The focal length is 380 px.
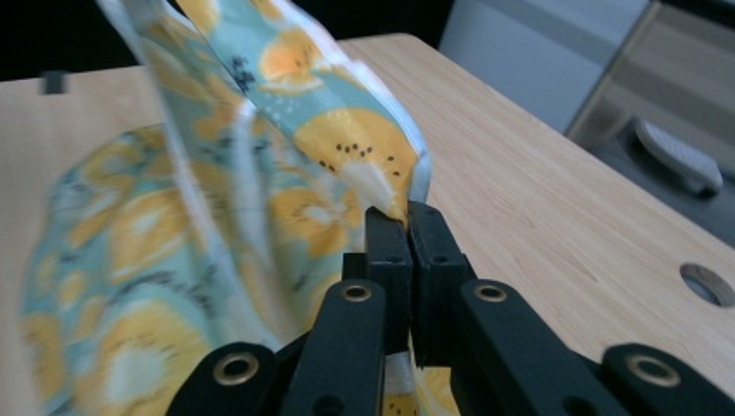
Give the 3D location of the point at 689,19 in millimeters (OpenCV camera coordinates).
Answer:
(902, -526, 1050)

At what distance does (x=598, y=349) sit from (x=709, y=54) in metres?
1.226

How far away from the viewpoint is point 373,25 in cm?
132.3

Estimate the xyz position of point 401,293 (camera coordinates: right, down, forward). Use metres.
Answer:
(0.007, 0.018, 0.080)

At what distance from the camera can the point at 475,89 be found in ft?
1.829

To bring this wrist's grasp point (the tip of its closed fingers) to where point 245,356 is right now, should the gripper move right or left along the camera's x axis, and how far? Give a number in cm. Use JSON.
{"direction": "left", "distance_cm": 2.8}

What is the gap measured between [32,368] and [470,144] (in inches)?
16.90

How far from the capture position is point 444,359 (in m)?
0.080

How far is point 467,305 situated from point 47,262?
29.5cm

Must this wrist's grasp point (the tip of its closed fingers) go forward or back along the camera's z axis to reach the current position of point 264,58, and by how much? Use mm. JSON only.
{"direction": "forward", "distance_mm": 25}

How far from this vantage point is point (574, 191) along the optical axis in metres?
0.423

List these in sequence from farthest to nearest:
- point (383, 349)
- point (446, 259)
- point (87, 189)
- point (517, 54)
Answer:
1. point (517, 54)
2. point (87, 189)
3. point (446, 259)
4. point (383, 349)

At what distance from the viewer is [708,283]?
0.357 metres

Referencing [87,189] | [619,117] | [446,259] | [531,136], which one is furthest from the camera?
[619,117]

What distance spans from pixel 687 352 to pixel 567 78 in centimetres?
125.2

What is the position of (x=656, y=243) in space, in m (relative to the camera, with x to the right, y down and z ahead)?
(0.297, 0.037, 0.384)

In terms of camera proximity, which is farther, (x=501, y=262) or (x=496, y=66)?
(x=496, y=66)

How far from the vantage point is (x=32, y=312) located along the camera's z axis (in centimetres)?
23.1

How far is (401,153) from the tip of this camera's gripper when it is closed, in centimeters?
2.3

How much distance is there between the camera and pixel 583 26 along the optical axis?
1.214 metres

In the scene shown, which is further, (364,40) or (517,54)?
(517,54)

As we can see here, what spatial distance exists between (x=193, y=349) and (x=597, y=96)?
147.2 cm

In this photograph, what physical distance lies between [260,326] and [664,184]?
180.9 cm

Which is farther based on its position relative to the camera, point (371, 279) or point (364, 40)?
point (364, 40)

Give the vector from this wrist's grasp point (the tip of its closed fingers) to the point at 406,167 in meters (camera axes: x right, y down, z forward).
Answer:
(0.003, -0.019, 0.000)

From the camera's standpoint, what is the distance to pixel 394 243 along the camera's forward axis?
0.088m

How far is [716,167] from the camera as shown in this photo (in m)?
1.494
